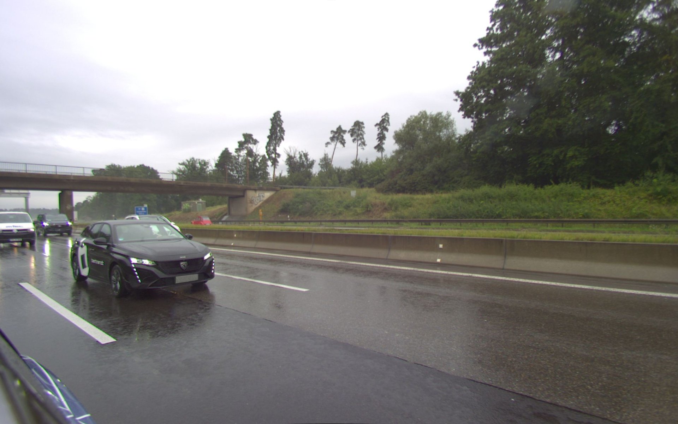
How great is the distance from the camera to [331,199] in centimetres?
5285

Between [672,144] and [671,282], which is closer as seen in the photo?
[671,282]

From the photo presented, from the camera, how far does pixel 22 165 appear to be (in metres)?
38.3

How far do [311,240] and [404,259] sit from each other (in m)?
4.20

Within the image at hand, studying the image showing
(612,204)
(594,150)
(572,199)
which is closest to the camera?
(612,204)

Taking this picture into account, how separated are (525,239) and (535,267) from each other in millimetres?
716

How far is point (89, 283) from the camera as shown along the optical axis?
26.5 feet

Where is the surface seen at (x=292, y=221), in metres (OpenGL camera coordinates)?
(-6.12, -1.50, -53.05)

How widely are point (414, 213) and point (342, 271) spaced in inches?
1131

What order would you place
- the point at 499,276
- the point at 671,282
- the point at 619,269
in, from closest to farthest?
1. the point at 671,282
2. the point at 619,269
3. the point at 499,276

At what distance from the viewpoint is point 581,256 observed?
8.06 meters

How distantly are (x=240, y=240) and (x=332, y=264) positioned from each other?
5911 millimetres

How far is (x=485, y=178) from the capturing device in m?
46.7

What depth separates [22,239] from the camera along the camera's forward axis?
19.6 m

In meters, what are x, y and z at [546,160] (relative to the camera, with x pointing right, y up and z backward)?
(22.30, 5.08, -36.86)

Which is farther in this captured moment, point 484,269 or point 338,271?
point 338,271

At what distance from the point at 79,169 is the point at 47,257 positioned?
34.5 meters

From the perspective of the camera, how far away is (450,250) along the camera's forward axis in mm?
10095

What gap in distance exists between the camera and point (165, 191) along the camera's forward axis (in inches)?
1999

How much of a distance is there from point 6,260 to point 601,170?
48015 millimetres

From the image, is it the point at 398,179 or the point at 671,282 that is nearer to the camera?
the point at 671,282

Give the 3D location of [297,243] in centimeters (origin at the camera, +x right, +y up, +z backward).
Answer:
(-145, -130, -1420)

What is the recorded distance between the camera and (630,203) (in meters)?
27.9
